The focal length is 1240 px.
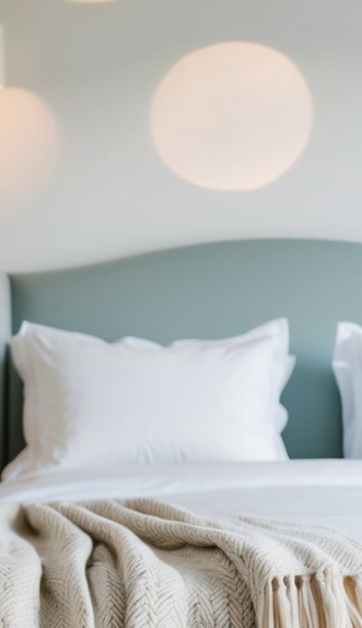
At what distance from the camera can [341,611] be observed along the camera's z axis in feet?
5.38

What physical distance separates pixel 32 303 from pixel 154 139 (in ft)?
2.04

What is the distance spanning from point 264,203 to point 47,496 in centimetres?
148

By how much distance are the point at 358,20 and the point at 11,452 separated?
1.67m

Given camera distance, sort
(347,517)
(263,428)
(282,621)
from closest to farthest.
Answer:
(282,621) → (347,517) → (263,428)

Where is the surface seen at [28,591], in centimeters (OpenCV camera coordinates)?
(-21, 39, 171)

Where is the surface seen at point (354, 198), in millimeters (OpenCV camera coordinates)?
(527, -347, 3842)

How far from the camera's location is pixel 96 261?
12.5ft

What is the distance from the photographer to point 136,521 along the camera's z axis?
2063mm

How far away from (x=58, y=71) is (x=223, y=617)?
2.45 meters

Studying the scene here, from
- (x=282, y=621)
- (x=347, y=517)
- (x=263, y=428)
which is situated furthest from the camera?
(x=263, y=428)

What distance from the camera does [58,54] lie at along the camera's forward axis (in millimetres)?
3824

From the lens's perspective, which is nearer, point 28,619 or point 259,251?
point 28,619

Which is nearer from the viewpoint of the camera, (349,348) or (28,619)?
(28,619)

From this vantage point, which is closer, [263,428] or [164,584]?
[164,584]

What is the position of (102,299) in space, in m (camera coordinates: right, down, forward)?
(-0.23, -0.04, 3.70)

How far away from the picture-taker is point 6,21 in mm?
3821

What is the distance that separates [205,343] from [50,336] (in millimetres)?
436

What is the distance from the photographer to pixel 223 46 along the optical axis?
3846mm

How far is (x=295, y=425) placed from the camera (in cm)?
364

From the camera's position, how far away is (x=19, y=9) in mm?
3820

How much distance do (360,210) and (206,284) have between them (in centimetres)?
54

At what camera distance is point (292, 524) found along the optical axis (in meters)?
2.02
